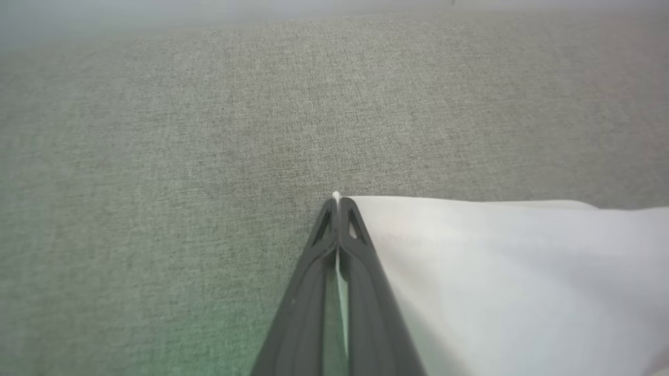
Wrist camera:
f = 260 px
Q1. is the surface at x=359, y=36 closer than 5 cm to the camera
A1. No.

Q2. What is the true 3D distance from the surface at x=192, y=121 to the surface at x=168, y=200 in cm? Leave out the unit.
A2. 3.3

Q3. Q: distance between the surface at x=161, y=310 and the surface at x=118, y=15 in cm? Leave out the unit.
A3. 15.2

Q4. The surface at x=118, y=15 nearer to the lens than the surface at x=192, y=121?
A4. No.

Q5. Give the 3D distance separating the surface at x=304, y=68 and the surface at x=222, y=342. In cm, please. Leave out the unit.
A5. 11.1

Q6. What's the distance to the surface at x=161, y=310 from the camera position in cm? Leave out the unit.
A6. 7.8

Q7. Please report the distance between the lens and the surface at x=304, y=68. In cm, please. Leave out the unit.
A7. 11.1

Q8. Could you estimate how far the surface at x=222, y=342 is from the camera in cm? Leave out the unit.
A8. 7.7

